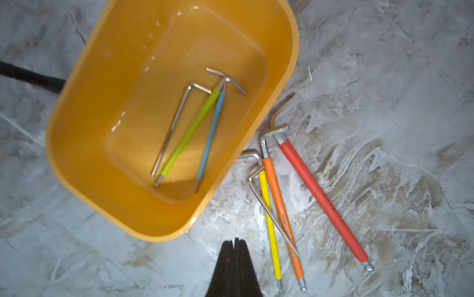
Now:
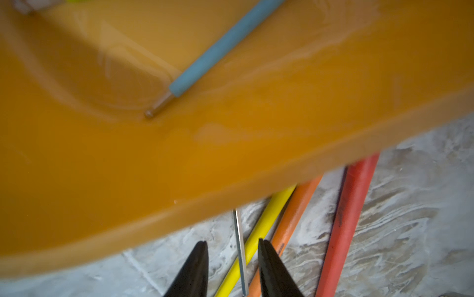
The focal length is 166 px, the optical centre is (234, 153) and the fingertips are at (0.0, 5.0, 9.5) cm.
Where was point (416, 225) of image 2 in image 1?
[374, 156]
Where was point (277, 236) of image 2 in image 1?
[278, 212]
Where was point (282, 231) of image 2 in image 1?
[279, 210]
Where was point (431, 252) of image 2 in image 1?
[417, 164]
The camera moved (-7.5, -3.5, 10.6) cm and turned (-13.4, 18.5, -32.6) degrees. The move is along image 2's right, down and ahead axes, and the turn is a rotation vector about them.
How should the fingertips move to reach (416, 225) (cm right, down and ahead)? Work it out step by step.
Same point in image 1: (374, 156)
Lens distortion: small
With the camera's turn undone = (374, 156) rotated by (13.4, -18.5, 32.6) degrees = (291, 170)
Parallax in x = 291 - 416 = -125 px
Pixels from centre = 291 - 234 = 57 px
Depth = (focal length · move right - pixels from centre · move ahead) / parallax = (166 · (-7.5) - 57 · 10.6) / (-125) = (-1245 - 604.2) / (-125) = -1849.2 / (-125) = 14.8 cm
Right of the camera ≈ 16.3 cm
Down from the camera ≈ 5.9 cm
From the fingertips = (right, down, depth) - fingertips = (16.3, 5.9, 14.8) - (0.0, 5.0, 9.5) = (16.3, 0.9, 5.3) cm
Would the fingertips close on that exact spot? no
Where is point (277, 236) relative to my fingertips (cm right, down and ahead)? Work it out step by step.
Same point in image 1: (278, 212)
Lens distortion: small
With the camera's turn undone = (278, 212) rotated by (13.4, -18.5, 32.6) degrees = (199, 171)
Parallax in x = 199 - 277 = -78 px
Pixels from centre = 199 - 234 = -35 px
Depth = (focal length · move right - pixels from centre · move ahead) / parallax = (166 · (-7.5) - (-35) · 10.6) / (-78) = (-1245 - (-371)) / (-78) = -874 / (-78) = 11.2 cm
Right of the camera ≈ 2.9 cm
Down from the camera ≈ 5.2 cm
From the fingertips = (right, down, depth) - fingertips = (2.9, 5.2, 11.2) - (0.0, 5.0, 9.5) = (2.9, 0.2, 1.7) cm
Would the fingertips close on that exact spot? maybe
